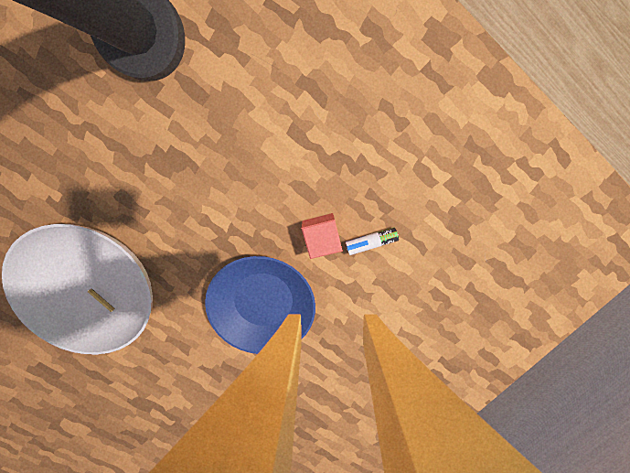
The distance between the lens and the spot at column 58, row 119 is 0.349 m.
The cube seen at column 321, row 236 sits 0.347 m from the camera.
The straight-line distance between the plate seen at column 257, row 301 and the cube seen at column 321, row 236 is 0.139 m.
